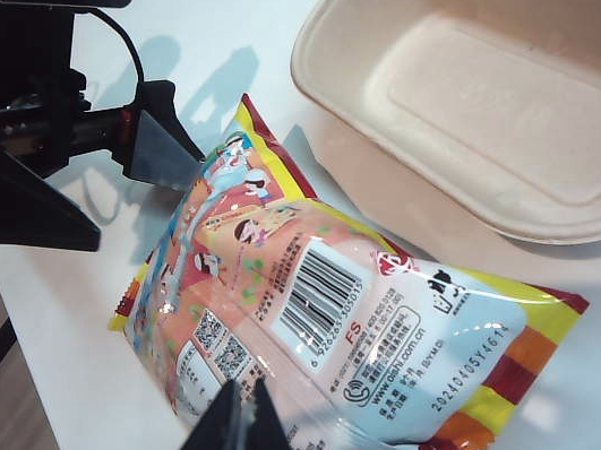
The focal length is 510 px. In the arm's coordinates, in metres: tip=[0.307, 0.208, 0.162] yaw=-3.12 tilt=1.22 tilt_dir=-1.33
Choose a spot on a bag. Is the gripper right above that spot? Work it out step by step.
Bag: pixel (320, 318)
Spot straight below the gripper: (395, 448)
Error right in the image ≈ -0.015 m
Error up in the image ≈ 0.036 m
Image right, in the arm's axes = (cos(yaw), sin(yaw)) = (cos(-3.12), sin(-3.12)) = (-1.000, -0.022)
Image up, in the arm's axes = (-sin(yaw), cos(yaw)) = (0.022, -1.000)
Move = error right * image right + error up * image up = -0.015 * (-1.000, -0.022) + 0.036 * (0.022, -1.000) = (0.016, -0.036) m
Target = tip + move = (0.307, 0.208) + (0.016, -0.036) = (0.323, 0.172) m
Length of the move = sqrt(0.016^2 + (-0.036)^2) = 0.039 m
Lined up (within 0.02 m)? 0.039 >= 0.02, so no
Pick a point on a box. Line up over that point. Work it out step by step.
Box: pixel (468, 68)
Spot straight below the gripper: (395, 448)
Error right in the image ≈ 0.039 m
Error up in the image ≈ 0.171 m
Image right, in the arm's axes = (cos(yaw), sin(yaw)) = (cos(-3.12), sin(-3.12)) = (-1.000, -0.022)
Image up, in the arm's axes = (-sin(yaw), cos(yaw)) = (0.022, -1.000)
Move = error right * image right + error up * image up = 0.039 * (-1.000, -0.022) + 0.171 * (0.022, -1.000) = (-0.035, -0.172) m
Target = tip + move = (0.307, 0.208) + (-0.035, -0.172) = (0.272, 0.036) m
Length of the move = sqrt((-0.035)^2 + (-0.172)^2) = 0.176 m
Already lined up (within 0.02 m)? 0.176 >= 0.02, so no
